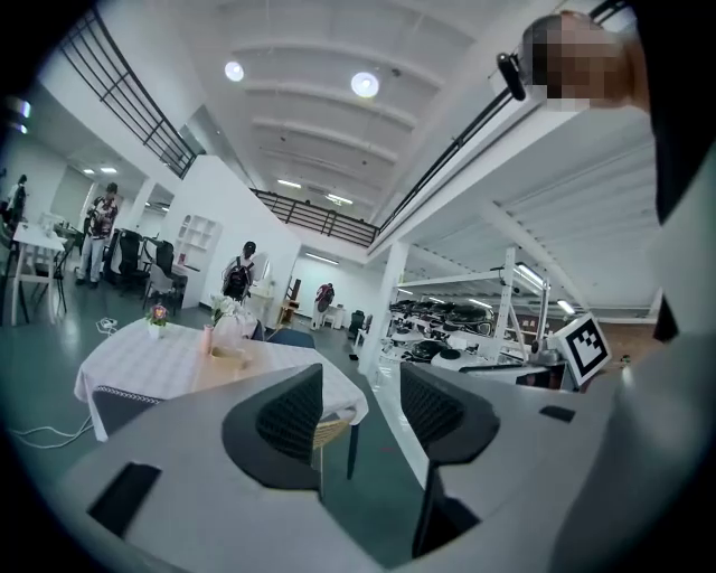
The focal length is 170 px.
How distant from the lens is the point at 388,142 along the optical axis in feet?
13.687

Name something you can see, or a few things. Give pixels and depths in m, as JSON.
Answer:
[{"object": "container", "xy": [229, 362], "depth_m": 0.602}]

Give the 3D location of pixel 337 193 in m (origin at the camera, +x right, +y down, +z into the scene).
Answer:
(-1.068, -4.169, 7.107)

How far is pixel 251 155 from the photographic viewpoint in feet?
15.688

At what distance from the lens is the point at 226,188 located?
300.4cm

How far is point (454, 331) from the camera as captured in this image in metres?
1.106

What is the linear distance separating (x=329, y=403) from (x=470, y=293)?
5.710 ft

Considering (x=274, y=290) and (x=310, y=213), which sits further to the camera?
(x=310, y=213)

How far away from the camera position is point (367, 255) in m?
5.317

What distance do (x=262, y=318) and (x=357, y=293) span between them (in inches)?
139.21

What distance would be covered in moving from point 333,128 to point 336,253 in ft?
12.999

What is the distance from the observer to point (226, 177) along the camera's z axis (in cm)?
299.3

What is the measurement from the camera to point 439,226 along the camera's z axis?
6.895ft

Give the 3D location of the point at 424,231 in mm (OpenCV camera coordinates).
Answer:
(931, -779, 2319)

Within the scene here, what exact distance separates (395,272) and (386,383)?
1701 mm

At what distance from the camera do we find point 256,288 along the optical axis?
317.6 cm

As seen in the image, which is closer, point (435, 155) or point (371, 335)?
point (371, 335)

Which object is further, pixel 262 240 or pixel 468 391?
pixel 262 240
